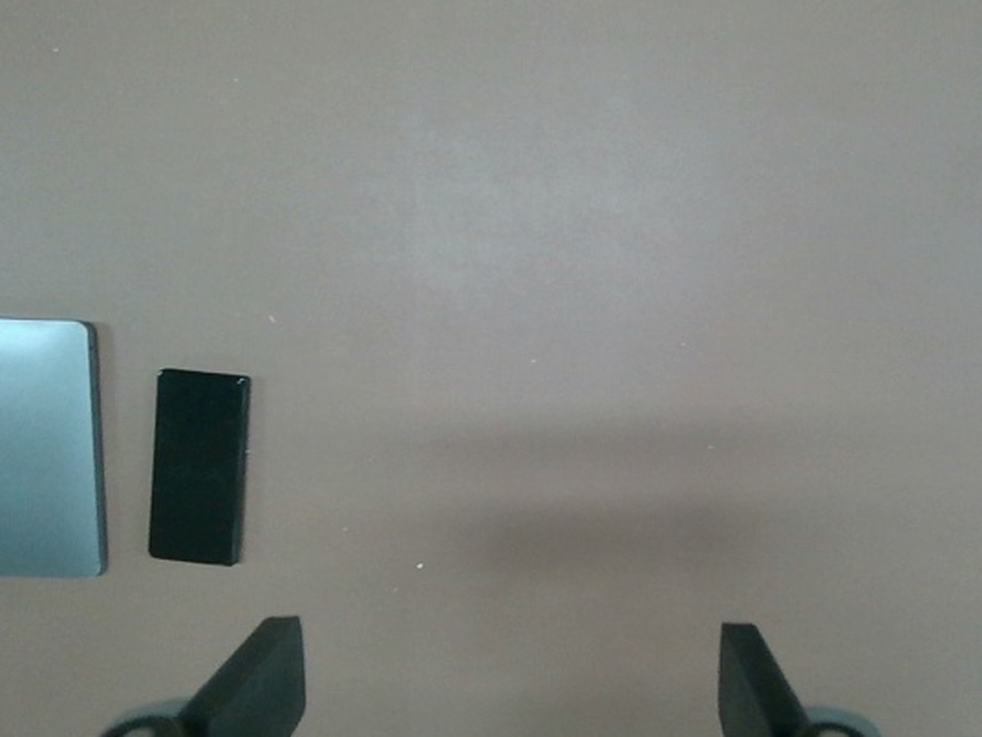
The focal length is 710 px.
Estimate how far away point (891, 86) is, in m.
0.543
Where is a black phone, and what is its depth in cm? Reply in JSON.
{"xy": [202, 410], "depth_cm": 56.6}
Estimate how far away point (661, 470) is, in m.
0.577
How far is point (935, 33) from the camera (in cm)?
53.8
